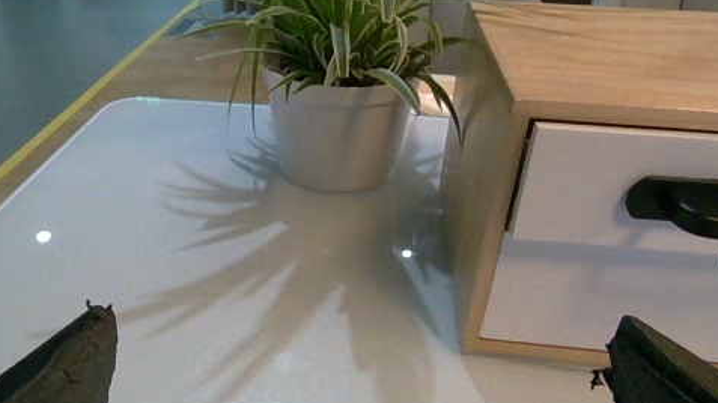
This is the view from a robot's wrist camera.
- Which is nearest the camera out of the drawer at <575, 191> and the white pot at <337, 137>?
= drawer
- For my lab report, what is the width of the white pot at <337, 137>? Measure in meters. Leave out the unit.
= 0.14
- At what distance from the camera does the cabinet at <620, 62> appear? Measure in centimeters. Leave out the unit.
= 42
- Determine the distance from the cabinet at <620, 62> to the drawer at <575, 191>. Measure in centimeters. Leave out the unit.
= 12
